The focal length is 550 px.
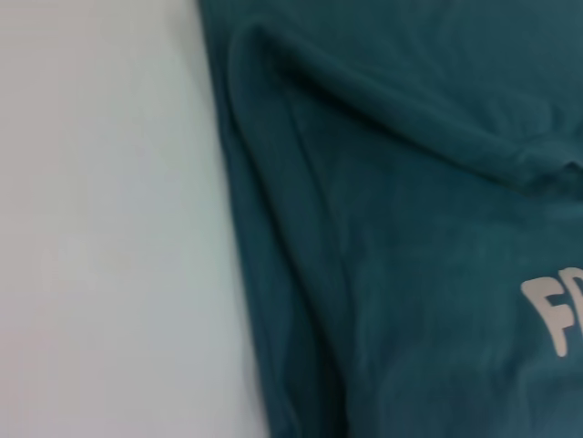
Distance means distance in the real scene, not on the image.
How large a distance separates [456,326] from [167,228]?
6.15 inches

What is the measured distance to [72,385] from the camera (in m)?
0.20

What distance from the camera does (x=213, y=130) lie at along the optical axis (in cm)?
26.6

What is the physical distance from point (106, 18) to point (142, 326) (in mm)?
145

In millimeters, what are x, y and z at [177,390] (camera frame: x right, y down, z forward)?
(-41, 64, 212)

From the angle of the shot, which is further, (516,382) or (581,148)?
(581,148)

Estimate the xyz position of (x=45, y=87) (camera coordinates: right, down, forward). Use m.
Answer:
(-0.100, -0.056, 0.233)

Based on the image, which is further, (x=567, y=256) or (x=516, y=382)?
(x=567, y=256)

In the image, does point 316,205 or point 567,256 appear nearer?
point 316,205

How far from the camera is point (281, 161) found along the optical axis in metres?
0.27

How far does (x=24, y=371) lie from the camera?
7.50 inches

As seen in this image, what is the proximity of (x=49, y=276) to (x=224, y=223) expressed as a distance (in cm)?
7.6

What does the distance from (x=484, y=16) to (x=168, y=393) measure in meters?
0.37

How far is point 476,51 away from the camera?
40.3 cm

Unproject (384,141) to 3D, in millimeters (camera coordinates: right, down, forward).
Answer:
(56, -45, 315)

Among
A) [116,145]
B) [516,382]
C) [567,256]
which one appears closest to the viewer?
[116,145]

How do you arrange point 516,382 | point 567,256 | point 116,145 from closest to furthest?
point 116,145 → point 516,382 → point 567,256

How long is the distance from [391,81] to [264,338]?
180mm

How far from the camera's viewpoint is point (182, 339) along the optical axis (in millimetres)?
221

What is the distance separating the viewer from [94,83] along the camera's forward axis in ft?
0.80

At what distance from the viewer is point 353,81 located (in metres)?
0.30

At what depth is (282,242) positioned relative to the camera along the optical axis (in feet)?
0.85

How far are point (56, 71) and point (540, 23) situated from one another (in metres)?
0.40
